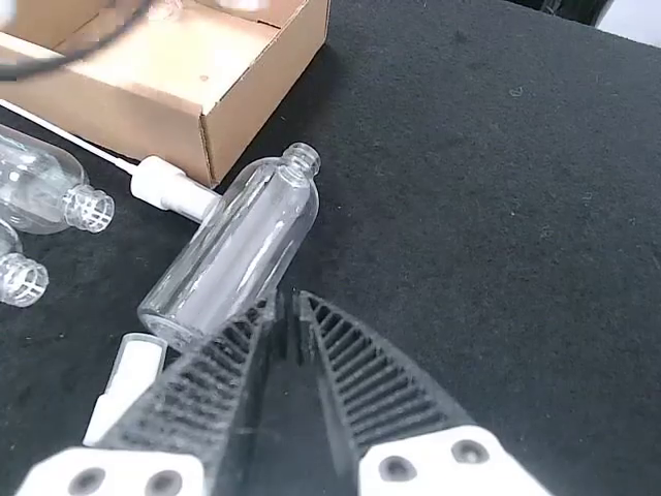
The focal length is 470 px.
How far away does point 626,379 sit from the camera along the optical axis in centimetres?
19.8

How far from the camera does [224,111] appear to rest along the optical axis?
20.0cm

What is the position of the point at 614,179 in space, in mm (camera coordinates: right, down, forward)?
(158, -34, 257)

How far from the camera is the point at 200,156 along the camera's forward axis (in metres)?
0.204

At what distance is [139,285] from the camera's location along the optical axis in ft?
0.677

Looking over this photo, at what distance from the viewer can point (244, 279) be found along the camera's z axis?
0.598ft

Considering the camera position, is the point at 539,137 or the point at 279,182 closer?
the point at 279,182

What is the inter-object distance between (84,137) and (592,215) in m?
0.261

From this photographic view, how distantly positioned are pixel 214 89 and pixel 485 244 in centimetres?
17.3

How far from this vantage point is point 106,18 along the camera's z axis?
0.970 feet

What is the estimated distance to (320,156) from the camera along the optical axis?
25.2cm

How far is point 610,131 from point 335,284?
195mm

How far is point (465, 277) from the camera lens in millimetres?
219

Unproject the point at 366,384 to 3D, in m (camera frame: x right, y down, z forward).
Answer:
(0.009, 0.031, 0.101)

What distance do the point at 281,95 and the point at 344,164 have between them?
55 millimetres

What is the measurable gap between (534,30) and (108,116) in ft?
0.926

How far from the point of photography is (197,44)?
29.2cm

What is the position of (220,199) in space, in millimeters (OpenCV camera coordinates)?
(-44, -18, 198)

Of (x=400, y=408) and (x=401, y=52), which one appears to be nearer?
(x=400, y=408)

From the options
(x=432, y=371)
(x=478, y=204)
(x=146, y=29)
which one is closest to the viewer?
(x=432, y=371)

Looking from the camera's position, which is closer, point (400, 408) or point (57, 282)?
point (400, 408)

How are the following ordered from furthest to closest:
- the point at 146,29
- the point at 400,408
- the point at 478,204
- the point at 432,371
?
the point at 146,29 > the point at 478,204 > the point at 432,371 > the point at 400,408
